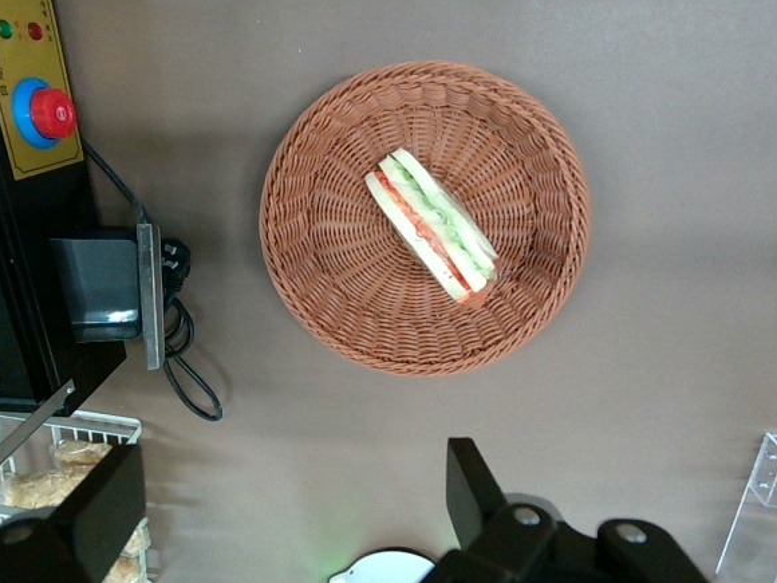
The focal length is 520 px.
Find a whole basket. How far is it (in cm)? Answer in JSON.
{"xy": [344, 274], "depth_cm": 53.4}
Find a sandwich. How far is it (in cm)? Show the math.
Position in the image: (432, 223)
Opposite edges: (412, 248), (461, 207)
Apparent size = sqrt((461 - 412)**2 + (248 - 207)**2) = 64 px
Physical size ~ 5.1 cm
Distance from the camera = focal length * physical size / apparent size = 520 * 5.1 / 64 = 41.4 cm
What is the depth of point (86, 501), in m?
0.112
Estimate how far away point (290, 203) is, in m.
0.486
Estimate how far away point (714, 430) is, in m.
0.578
